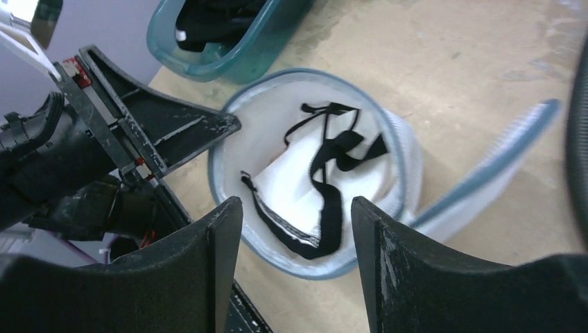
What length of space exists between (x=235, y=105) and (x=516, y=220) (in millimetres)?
268

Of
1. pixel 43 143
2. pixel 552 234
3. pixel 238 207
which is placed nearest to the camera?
pixel 238 207

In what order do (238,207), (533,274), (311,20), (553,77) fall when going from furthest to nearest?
(311,20) → (553,77) → (238,207) → (533,274)

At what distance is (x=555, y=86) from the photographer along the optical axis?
279mm

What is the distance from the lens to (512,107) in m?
0.291

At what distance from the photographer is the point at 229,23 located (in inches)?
18.05

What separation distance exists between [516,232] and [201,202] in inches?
14.97

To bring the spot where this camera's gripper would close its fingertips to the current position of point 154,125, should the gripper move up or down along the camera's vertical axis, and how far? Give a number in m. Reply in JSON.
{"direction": "up", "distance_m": 0.050}

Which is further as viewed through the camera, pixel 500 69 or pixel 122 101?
pixel 500 69

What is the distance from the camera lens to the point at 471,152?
295mm

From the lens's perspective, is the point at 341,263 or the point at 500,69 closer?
the point at 341,263

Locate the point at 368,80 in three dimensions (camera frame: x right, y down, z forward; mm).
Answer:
(85, -112, 372)

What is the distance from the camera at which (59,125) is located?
199mm

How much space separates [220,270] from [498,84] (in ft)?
1.068

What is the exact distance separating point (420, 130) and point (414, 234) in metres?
0.256

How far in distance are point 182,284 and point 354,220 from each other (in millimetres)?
90

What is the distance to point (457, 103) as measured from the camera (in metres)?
0.316

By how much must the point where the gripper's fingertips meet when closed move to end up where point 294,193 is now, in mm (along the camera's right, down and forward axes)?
(-3, 5, 118)

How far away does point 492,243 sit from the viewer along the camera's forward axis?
0.874 feet

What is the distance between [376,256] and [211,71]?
13.88 inches

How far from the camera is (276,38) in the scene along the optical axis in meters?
0.427

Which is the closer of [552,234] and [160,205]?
[552,234]

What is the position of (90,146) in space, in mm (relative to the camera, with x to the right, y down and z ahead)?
(-143, -17, 204)

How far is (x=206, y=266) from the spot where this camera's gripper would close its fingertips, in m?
0.064

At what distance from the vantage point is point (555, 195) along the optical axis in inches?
10.08

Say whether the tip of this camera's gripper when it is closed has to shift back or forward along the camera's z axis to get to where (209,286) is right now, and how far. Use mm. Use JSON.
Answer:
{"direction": "back", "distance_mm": 54}

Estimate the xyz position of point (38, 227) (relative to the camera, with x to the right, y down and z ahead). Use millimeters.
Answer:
(-295, 63, 336)
